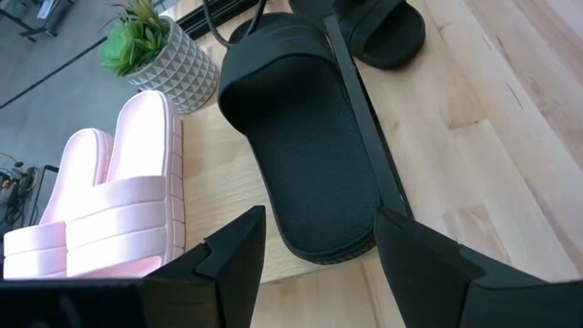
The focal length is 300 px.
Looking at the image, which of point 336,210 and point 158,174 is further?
point 158,174

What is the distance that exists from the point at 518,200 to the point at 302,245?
0.231 m

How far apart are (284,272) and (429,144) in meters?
0.233

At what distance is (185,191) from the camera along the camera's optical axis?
28.7cm

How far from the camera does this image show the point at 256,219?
0.091 metres

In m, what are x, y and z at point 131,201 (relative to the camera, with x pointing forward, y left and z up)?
(0.244, 0.135, -0.029)

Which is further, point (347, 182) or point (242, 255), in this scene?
point (347, 182)

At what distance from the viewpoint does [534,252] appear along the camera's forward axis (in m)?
0.272

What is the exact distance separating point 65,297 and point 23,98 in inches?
164.59

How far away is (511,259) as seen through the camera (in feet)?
0.910

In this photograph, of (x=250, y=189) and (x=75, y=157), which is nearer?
(x=250, y=189)

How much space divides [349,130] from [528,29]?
0.295 m

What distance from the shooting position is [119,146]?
0.319 meters

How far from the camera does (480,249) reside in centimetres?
29.0

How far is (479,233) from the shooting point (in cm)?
29.5

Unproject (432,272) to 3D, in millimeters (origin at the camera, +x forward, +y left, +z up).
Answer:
(69, -33, -25)

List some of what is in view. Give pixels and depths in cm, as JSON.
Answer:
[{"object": "shelved slide", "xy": [301, 137], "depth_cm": 25.2}]

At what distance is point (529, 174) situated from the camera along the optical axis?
0.295 metres
